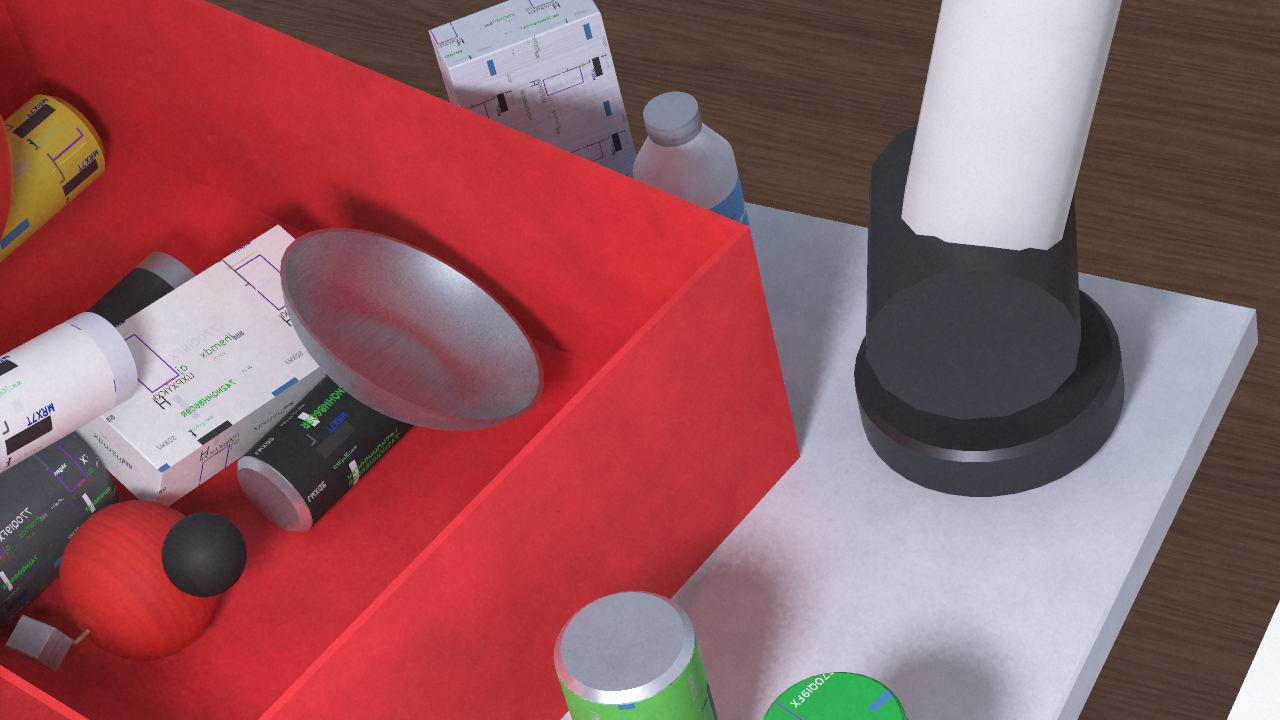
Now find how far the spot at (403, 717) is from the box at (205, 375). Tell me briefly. Somewhere around 30cm.
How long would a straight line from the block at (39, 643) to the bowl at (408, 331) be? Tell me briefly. approx 26cm
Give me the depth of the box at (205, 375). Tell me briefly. Roughly 167cm from the viewpoint.
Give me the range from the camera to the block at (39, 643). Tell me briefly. The camera is 157cm from the block at (39, 643).
